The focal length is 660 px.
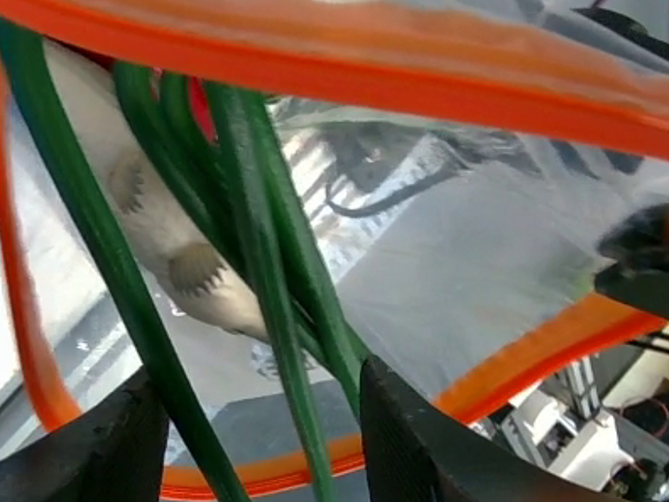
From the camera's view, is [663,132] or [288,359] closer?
[663,132]

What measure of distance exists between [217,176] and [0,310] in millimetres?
250

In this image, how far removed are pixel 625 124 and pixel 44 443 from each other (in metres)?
0.08

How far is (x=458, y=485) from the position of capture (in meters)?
0.08

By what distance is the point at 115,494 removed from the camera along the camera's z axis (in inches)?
3.51

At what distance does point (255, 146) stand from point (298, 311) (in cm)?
4.3

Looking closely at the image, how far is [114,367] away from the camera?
0.39 metres

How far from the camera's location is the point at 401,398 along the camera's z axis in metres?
0.11

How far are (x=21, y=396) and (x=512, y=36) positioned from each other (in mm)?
363

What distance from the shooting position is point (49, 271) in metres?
0.34

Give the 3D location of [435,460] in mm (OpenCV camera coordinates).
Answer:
(13, 27, 86)

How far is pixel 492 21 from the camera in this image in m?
0.07

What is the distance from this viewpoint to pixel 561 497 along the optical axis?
0.07 metres

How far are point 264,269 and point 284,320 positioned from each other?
1.5 cm

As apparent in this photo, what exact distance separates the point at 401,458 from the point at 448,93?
0.183 feet

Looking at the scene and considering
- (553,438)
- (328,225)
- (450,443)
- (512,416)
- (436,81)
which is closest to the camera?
(436,81)

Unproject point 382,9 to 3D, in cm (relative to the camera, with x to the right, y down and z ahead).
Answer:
(0.5, -2.6, 7.2)

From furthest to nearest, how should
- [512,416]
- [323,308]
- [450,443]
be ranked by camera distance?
[512,416] → [323,308] → [450,443]

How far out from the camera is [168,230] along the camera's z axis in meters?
0.19

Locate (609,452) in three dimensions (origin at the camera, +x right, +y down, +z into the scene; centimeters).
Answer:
(40.2, 29.6, 99.1)

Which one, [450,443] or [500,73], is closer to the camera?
[500,73]

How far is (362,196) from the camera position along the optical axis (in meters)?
0.47

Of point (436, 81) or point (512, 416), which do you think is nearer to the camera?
point (436, 81)
